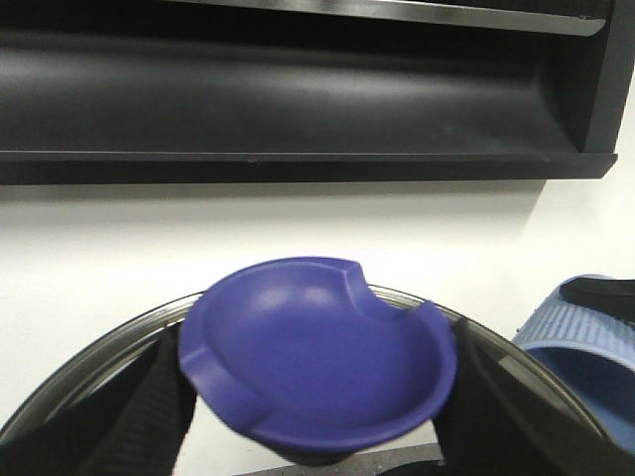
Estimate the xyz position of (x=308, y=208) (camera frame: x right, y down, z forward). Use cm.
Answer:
(-0.9, -0.9, 44.1)

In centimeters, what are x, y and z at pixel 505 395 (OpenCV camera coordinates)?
(3.0, 2.8, 7.8)

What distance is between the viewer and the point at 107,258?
401 mm

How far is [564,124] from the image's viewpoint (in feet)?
1.431

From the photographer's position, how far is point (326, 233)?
1.481 feet

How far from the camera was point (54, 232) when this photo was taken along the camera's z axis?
0.385m

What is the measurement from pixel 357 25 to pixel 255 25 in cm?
8.2

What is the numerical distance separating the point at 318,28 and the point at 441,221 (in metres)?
0.217

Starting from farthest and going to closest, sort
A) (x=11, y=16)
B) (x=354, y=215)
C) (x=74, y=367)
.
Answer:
(x=354, y=215), (x=11, y=16), (x=74, y=367)

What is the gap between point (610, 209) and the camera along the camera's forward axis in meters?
0.530

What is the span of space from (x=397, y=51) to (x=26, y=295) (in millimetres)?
357

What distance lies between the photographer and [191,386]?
0.103 metres

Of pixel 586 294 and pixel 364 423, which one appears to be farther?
pixel 586 294

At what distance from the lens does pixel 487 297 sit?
51.2cm

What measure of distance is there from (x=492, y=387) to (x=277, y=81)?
0.328 meters

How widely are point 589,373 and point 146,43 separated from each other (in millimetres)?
349

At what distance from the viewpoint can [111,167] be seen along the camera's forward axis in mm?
321

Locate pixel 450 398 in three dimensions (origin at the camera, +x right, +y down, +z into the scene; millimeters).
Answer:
(26, 35, 96)

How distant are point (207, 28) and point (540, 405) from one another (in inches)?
13.76

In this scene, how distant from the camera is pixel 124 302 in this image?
0.412 meters

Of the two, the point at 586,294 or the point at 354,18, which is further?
the point at 354,18

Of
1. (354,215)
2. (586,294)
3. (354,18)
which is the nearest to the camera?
(586,294)

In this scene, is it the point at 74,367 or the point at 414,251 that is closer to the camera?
the point at 74,367
